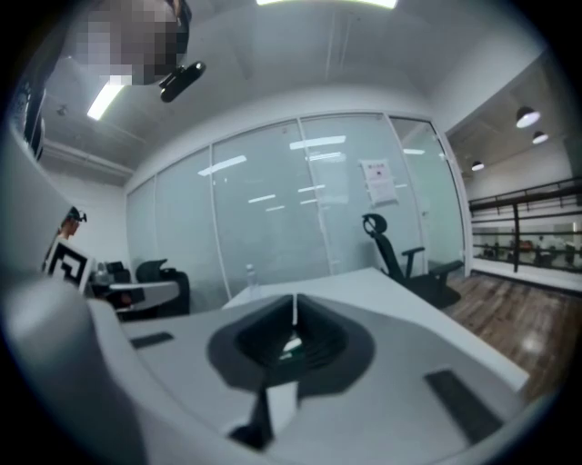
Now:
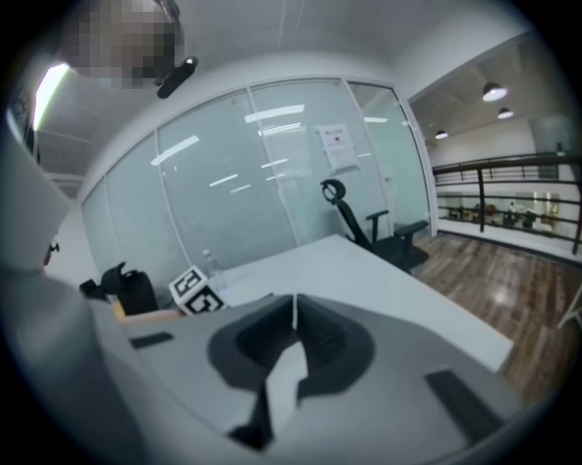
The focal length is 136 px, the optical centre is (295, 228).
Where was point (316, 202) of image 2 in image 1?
[355, 233]
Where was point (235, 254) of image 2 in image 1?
[268, 271]
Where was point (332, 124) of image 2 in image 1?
[374, 159]
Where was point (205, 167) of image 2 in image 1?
[253, 185]
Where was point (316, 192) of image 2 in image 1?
[355, 223]
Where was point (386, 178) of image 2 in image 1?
[422, 212]
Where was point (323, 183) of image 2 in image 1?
[364, 216]
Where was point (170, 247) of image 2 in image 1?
[207, 252]
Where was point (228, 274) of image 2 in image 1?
[264, 290]
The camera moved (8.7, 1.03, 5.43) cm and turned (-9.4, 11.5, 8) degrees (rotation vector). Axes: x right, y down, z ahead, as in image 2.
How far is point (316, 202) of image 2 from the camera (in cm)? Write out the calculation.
Same point in image 1: (355, 233)
Lens distortion: small
Without the rotation = (355, 233) rotated by (9.4, -11.5, -8) degrees = (324, 205)
Parallax in x = 324 - 316 = 8 px, too small to triangulate
Depth ≈ 124.9 cm
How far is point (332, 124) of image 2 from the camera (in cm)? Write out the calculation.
Same point in image 1: (374, 159)
Lens distortion: too large to triangulate
Depth ≈ 116.1 cm
